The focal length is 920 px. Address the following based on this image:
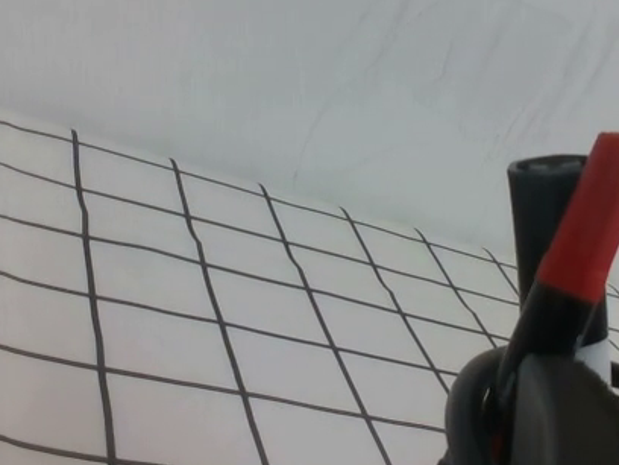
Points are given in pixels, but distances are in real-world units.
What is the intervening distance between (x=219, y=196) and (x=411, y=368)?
13.3cm

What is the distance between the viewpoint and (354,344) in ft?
1.231

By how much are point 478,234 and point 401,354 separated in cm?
16.0

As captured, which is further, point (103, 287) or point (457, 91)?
point (457, 91)

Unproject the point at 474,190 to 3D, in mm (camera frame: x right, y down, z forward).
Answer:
(91, -23, 507)

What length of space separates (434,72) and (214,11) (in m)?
0.116

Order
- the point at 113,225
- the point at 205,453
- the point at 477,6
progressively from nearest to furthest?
the point at 205,453 < the point at 113,225 < the point at 477,6

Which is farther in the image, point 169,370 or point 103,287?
point 103,287

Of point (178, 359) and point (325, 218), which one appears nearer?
point (178, 359)

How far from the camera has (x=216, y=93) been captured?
441 mm

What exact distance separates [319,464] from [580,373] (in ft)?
0.651

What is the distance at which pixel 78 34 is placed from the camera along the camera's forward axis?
0.410m

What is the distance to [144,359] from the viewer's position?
0.304 meters

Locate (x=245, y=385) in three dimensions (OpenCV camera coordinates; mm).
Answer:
(-22, 53, 316)

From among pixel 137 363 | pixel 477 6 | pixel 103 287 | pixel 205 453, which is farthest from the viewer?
pixel 477 6

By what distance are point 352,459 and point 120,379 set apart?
3.18 inches

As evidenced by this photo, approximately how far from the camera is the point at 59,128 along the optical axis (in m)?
0.433

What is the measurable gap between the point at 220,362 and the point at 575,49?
264 millimetres

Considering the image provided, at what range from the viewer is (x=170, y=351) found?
31.5 centimetres

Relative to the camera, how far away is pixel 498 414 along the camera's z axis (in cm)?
14.4

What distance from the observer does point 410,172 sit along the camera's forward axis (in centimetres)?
49.1

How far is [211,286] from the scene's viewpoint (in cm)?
36.8

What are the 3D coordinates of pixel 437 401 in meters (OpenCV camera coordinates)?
(0.050, 0.067, 0.362)
